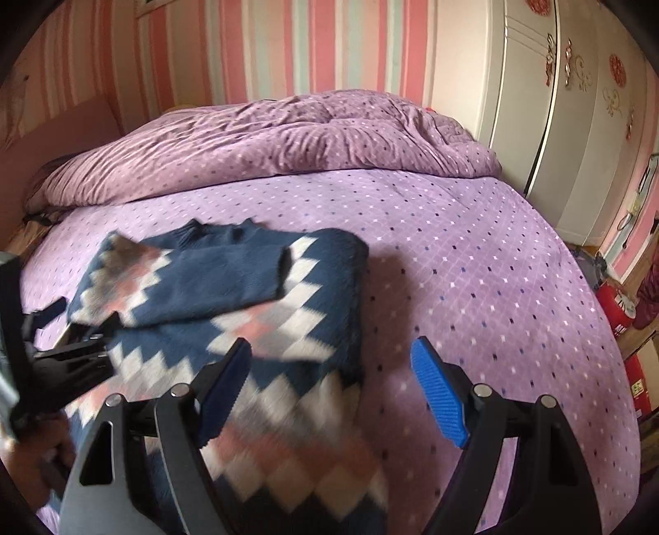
**Locate any dotted purple bedspread with one point.**
(474, 268)

